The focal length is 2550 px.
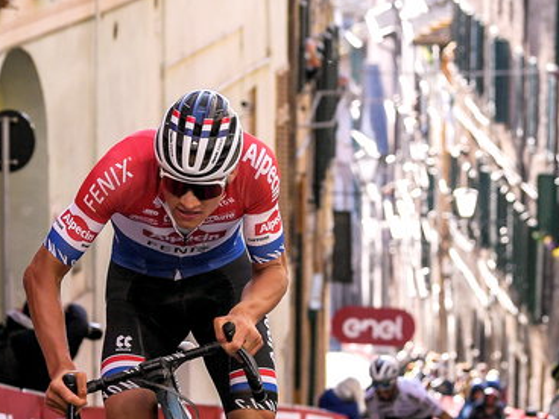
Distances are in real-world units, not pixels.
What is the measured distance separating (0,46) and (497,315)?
5144 cm

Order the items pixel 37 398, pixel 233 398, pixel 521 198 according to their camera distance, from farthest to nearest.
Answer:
pixel 521 198, pixel 37 398, pixel 233 398

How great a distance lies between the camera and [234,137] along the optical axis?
7.70 metres

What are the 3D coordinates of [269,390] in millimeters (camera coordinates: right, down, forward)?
(-31, 574, 8073)

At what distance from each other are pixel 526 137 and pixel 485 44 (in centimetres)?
782

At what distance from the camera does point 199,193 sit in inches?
311

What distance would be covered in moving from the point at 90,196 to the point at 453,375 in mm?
65377

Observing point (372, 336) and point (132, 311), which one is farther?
point (372, 336)

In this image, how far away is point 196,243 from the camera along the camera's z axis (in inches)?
330

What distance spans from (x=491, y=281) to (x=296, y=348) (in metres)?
29.0

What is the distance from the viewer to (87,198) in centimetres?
815

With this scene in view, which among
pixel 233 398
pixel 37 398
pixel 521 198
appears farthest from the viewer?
pixel 521 198

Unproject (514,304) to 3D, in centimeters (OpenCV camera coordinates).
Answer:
(612, 248, 6642)

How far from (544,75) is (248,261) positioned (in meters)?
54.3

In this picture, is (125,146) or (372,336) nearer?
(125,146)

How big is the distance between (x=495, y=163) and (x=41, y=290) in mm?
62961

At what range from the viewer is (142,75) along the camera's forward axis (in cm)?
2787

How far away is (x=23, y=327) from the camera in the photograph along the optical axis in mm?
16409

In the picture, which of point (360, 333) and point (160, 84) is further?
point (360, 333)

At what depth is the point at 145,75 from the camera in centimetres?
2804

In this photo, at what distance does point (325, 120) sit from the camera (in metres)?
48.5

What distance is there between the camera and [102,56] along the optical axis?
25579 mm

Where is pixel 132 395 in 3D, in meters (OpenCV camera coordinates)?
(-0.47, 0.59, 8.13)
